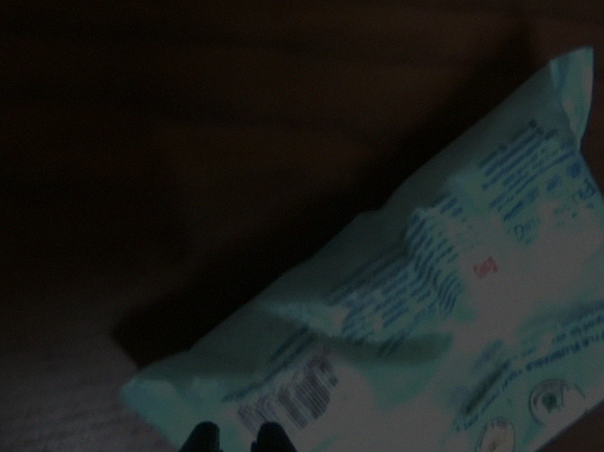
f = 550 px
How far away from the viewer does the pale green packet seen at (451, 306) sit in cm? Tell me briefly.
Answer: Somewhere near 13.0 centimeters.
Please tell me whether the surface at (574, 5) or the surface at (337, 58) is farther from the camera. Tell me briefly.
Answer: The surface at (574, 5).
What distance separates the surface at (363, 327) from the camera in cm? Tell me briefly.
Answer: 12.5 centimeters, roughly.
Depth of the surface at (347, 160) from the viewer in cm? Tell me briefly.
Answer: About 14.1 centimeters.
